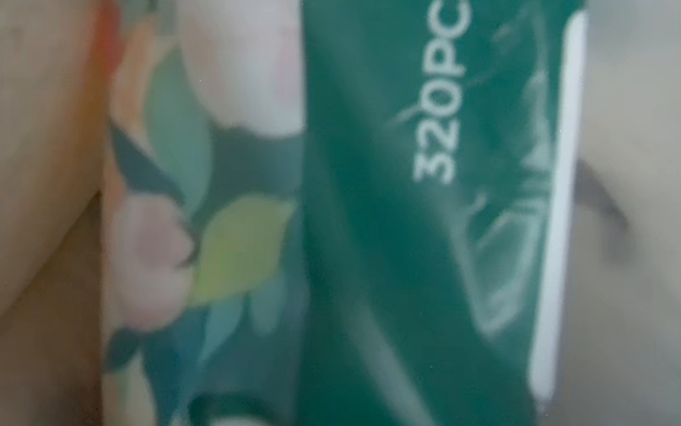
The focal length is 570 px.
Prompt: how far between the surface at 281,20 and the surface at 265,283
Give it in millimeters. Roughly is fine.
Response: The actual distance between the surface at 281,20 and the surface at 265,283 is close to 26 millimeters.

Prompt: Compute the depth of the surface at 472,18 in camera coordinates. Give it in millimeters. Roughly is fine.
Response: The depth of the surface at 472,18 is 56 millimeters.

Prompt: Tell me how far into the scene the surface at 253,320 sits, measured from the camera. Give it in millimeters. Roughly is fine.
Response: The estimated depth of the surface at 253,320 from the camera is 64 millimeters.

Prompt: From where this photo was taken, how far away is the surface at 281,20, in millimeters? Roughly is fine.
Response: The surface at 281,20 appears at a camera distance of 57 millimeters.

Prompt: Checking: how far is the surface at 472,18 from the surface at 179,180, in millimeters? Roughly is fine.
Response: Straight-line distance, the surface at 472,18 to the surface at 179,180: 35 millimeters.

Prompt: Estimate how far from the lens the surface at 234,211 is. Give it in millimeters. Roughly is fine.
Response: The distance between the lens and the surface at 234,211 is 62 millimeters.

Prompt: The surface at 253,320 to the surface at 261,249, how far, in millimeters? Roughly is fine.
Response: Between the surface at 253,320 and the surface at 261,249, the distance is 7 millimeters.

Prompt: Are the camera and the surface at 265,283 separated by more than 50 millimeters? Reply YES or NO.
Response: YES.

